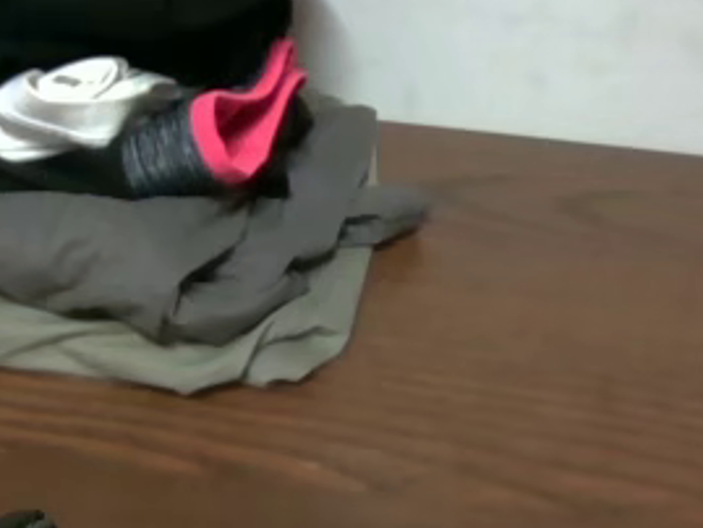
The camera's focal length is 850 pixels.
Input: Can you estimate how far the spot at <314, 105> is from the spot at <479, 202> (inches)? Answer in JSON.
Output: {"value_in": 5.1}
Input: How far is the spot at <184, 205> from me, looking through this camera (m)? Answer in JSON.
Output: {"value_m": 0.381}
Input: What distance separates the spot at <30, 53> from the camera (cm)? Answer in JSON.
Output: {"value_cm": 41.4}
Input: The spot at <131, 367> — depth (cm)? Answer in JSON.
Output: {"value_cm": 36.6}
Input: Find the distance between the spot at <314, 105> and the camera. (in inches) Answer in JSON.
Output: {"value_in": 22.2}
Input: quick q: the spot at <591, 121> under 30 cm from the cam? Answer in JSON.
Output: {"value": false}
